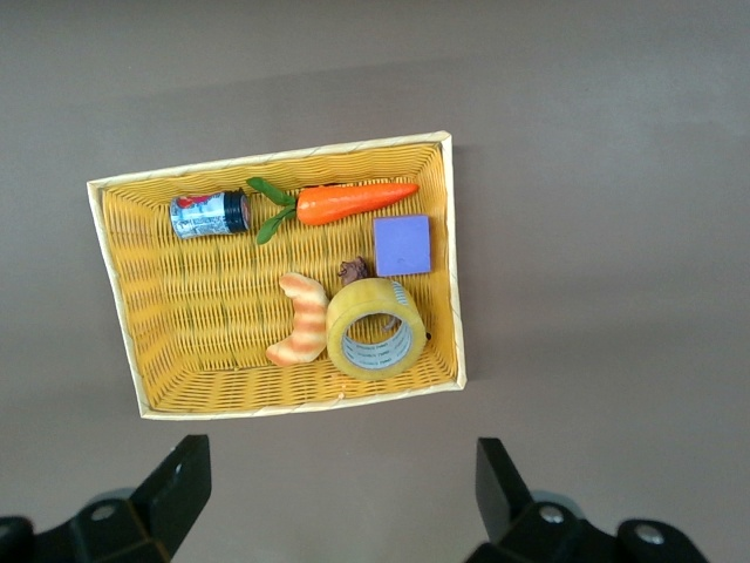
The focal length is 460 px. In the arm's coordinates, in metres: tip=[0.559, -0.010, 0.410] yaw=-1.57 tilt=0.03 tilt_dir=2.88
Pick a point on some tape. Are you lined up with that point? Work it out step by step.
Tape: pixel (373, 296)
Going straight down, the gripper lands at: (367, 292)
Error right in the image ≈ 0.007 m
Error up in the image ≈ -0.004 m
Image right, in the arm's axes = (cos(yaw), sin(yaw)) = (cos(-1.57), sin(-1.57)) = (0.001, -1.000)
Image up, in the arm's axes = (-sin(yaw), cos(yaw)) = (1.000, 0.001)
Move = error right · image right + error up · image up = 0.007 · (0.001, -1.000) + (-0.004) · (1.000, 0.001) = (-0.004, -0.007) m
Target = tip + move = (0.559, -0.010) + (-0.004, -0.007) = (0.555, -0.017) m
Length of the move = √((-0.004)² + (-0.007)²) = 0.008 m
Lined up (within 0.02 m)? 0.008 < 0.02, so yes
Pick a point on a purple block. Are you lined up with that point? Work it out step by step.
Purple block: pixel (402, 237)
Going straight down, the gripper lands at: (367, 292)
Error right in the image ≈ 0.039 m
Error up in the image ≈ 0.058 m
Image right, in the arm's axes = (cos(yaw), sin(yaw)) = (cos(-1.57), sin(-1.57)) = (0.001, -1.000)
Image up, in the arm's axes = (-sin(yaw), cos(yaw)) = (1.000, 0.001)
Move = error right · image right + error up · image up = 0.039 · (0.001, -1.000) + 0.058 · (1.000, 0.001) = (0.058, -0.039) m
Target = tip + move = (0.559, -0.010) + (0.058, -0.039) = (0.617, -0.049) m
Length of the move = √(0.058² + (-0.039)²) = 0.070 m
Lined up (within 0.02 m)? 0.070 ≥ 0.02, so no
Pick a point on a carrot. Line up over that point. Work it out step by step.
Carrot: pixel (324, 204)
Going straight down, the gripper lands at: (367, 292)
Error right in the image ≈ -0.048 m
Error up in the image ≈ 0.095 m
Image right, in the arm's axes = (cos(yaw), sin(yaw)) = (cos(-1.57), sin(-1.57)) = (0.001, -1.000)
Image up, in the arm's axes = (-sin(yaw), cos(yaw)) = (1.000, 0.001)
Move = error right · image right + error up · image up = -0.048 · (0.001, -1.000) + 0.095 · (1.000, 0.001) = (0.095, 0.048) m
Target = tip + move = (0.559, -0.010) + (0.095, 0.048) = (0.654, 0.038) m
Length of the move = √(0.095² + 0.048²) = 0.106 m
Lined up already (within 0.02 m)? 0.106 ≥ 0.02, so no
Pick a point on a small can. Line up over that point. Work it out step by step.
Small can: pixel (217, 214)
Going straight down, the gripper lands at: (367, 292)
Error right in the image ≈ -0.165 m
Error up in the image ≈ 0.086 m
Image right, in the arm's axes = (cos(yaw), sin(yaw)) = (cos(-1.57), sin(-1.57)) = (0.001, -1.000)
Image up, in the arm's axes = (-sin(yaw), cos(yaw)) = (1.000, 0.001)
Move = error right · image right + error up · image up = -0.165 · (0.001, -1.000) + 0.086 · (1.000, 0.001) = (0.086, 0.165) m
Target = tip + move = (0.559, -0.010) + (0.086, 0.165) = (0.645, 0.155) m
Length of the move = √(0.086² + 0.165²) = 0.186 m
Lined up already (within 0.02 m)? 0.186 ≥ 0.02, so no
